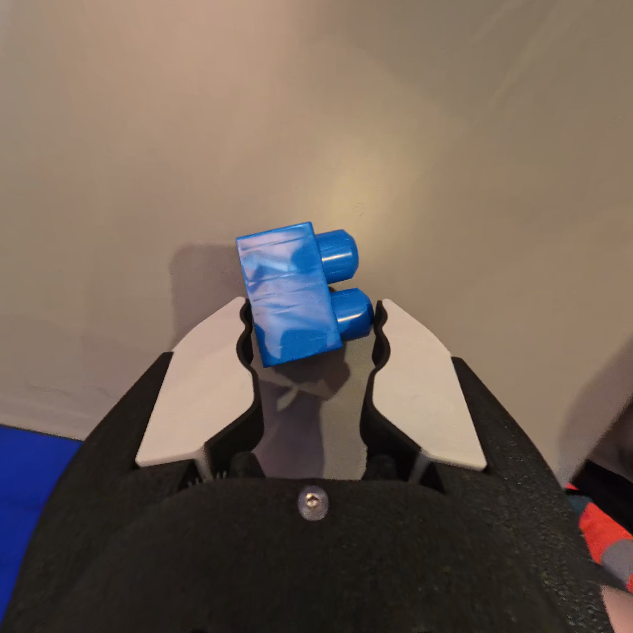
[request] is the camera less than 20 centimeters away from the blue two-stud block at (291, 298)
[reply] Yes.
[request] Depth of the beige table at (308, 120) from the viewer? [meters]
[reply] 0.149 meters.
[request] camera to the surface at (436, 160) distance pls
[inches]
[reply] 6.4 inches.
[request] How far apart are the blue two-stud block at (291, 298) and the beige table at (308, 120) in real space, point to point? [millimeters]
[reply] 105 millimeters.
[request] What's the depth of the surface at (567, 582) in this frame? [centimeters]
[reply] 4.4 centimeters.
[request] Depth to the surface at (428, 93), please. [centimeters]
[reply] 15.1 centimeters.
